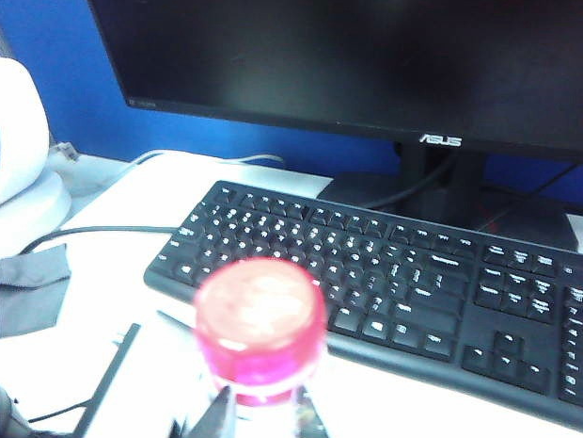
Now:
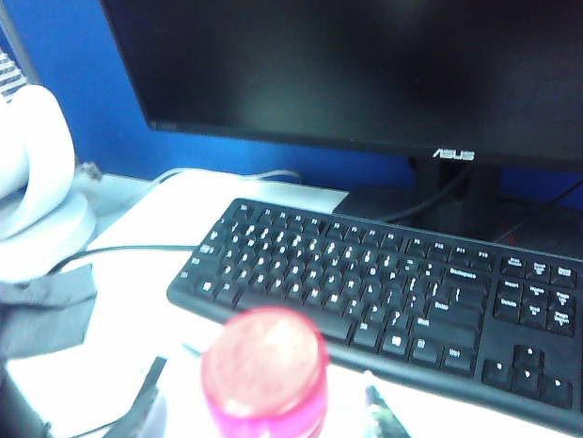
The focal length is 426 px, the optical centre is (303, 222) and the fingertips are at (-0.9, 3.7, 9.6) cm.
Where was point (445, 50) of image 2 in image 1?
[433, 33]
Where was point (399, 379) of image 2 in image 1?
[378, 363]
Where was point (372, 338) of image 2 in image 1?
[354, 323]
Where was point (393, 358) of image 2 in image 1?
[374, 343]
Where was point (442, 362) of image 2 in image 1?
[422, 347]
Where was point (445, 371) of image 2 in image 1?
[424, 356]
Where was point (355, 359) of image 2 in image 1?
[335, 343]
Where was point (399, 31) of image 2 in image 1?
[385, 17]
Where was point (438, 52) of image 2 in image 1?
[427, 35]
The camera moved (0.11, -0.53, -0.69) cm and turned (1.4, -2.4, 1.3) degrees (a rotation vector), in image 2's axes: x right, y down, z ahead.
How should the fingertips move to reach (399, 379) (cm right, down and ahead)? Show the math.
Same point in image 1: (378, 363)
Lens distortion: small
With the camera's turn undone = (378, 363) rotated by (-1.4, 2.4, -1.3) degrees = (401, 374)
Shift in y = 374 - 379 = -5 px, too small to triangulate
Depth by eye: about 33.6 cm
Right of the camera: about 7.5 cm
Down from the camera: about 12.2 cm
From the fingertips = (right, down, depth) - fingertips = (7.5, 12.2, 33.6) - (-0.9, 3.7, 9.6) = (8.4, 8.5, 24.0) cm
Would closing now pinch that exact spot? no
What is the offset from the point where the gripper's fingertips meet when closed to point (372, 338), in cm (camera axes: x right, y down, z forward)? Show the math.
Same point in image 1: (354, 323)
Lens distortion: small
With the camera's turn undone = (354, 323) rotated by (-1.4, 2.4, -1.3) degrees = (375, 333)
Shift in y = 333 - 338 = -5 px, too small to triangulate
Depth by eye: about 35.1 cm
Right of the camera = (x - centre x) * depth / focal length = (372 - 303) * 35.1 / 426 = 5.7 cm
Down from the camera = (y - centre y) * depth / focal length = (338 - 222) * 35.1 / 426 = 9.6 cm
From the fingertips = (right, down, depth) - fingertips = (5.7, 9.6, 35.1) - (-0.9, 3.7, 9.6) = (6.6, 5.9, 25.5) cm
Would closing now pinch that exact spot? no
